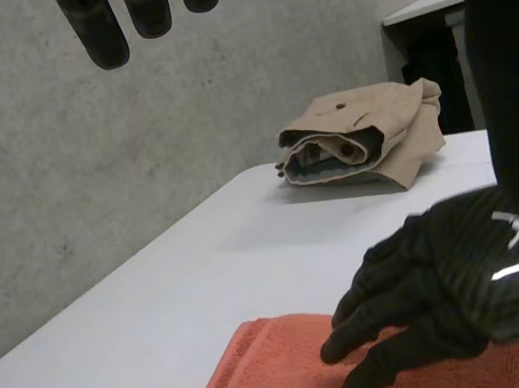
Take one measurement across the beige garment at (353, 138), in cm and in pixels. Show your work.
True span ≈ 23.4 cm
Opposite edges: (279, 145), (439, 131)
Span in pixels = √((439 - 279)² + (145 - 131)²) = 161 px
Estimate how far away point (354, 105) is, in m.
0.69
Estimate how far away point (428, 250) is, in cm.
23.8
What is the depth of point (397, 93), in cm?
70.9
